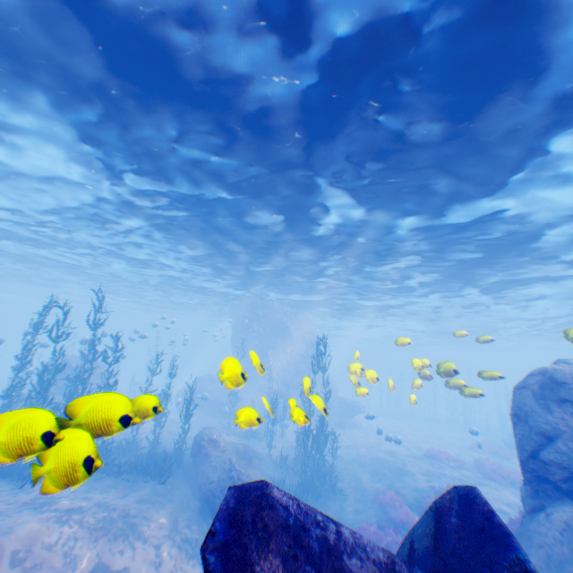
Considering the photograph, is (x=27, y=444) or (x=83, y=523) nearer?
(x=27, y=444)

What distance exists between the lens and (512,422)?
9.58 m

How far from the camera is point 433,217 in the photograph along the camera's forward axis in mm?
13070

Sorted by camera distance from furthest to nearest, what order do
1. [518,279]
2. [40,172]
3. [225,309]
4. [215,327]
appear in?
1. [215,327]
2. [225,309]
3. [518,279]
4. [40,172]

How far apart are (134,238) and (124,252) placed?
12.1 feet

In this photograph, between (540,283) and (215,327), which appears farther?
(215,327)

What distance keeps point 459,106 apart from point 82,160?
13735mm

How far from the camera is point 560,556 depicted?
22.9 feet

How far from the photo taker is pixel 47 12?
666 cm

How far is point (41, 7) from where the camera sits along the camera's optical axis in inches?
259

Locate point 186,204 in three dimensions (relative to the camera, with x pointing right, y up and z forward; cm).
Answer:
(-500, 410, 1435)

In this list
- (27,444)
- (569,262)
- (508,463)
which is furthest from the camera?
(508,463)

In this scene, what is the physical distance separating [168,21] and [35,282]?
43.9m

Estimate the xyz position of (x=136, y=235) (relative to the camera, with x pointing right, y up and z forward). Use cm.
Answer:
(-983, 337, 1878)

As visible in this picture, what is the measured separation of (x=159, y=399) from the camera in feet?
54.9

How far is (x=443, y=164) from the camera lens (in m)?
9.89

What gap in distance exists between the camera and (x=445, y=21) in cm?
602

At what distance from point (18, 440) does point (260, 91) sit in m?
8.88

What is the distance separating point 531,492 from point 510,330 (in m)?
33.1

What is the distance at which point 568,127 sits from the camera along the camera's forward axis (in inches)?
317

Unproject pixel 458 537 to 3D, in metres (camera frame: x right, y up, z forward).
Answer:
(1.90, -2.77, 3.16)

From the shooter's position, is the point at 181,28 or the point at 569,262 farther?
the point at 569,262

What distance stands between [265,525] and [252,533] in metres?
0.12
